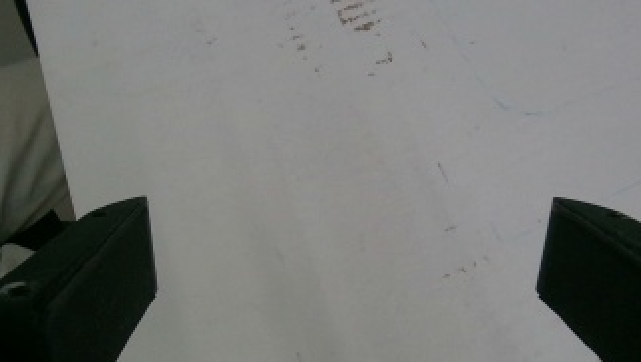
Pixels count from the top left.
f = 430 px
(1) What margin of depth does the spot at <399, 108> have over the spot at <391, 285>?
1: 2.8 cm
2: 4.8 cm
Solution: 2
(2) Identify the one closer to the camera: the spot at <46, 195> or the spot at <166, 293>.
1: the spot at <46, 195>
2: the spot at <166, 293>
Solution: 2
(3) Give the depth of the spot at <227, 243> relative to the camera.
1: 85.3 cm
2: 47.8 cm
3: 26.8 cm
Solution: 3
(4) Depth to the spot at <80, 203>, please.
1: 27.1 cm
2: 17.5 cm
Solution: 1
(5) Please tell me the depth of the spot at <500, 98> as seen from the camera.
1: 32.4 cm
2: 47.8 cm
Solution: 1
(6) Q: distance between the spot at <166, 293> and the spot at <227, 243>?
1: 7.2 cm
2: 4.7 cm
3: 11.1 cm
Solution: 2
